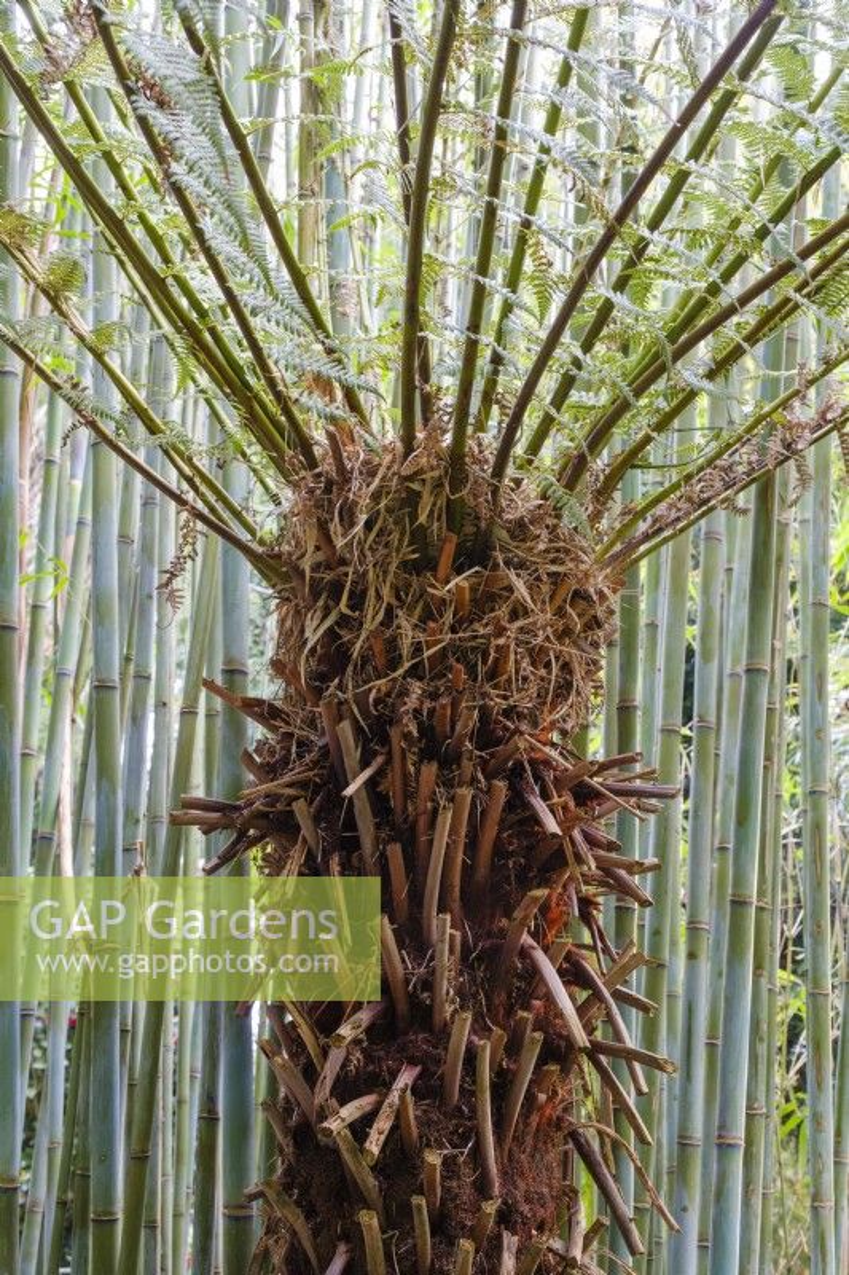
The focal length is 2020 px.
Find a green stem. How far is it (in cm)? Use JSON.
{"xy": [653, 228], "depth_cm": 214.4}
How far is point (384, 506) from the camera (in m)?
2.080
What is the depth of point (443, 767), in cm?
204.8
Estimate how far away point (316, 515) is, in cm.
210.3
